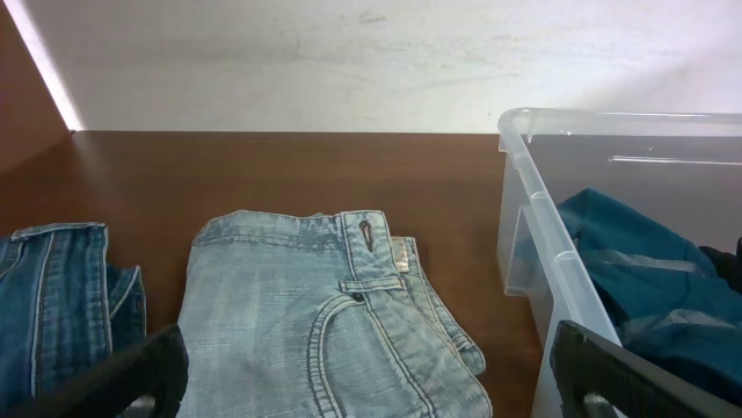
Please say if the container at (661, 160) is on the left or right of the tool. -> right
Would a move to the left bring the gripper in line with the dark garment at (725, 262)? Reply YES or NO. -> NO
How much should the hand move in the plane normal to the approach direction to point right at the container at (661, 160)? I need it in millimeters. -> 247 to the right / 30 down
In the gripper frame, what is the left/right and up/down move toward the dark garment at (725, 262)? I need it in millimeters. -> 261 to the right / 84 down
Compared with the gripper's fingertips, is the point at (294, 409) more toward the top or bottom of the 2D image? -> bottom
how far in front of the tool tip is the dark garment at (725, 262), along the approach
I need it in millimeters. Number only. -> 160
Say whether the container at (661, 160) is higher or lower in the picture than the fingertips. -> higher
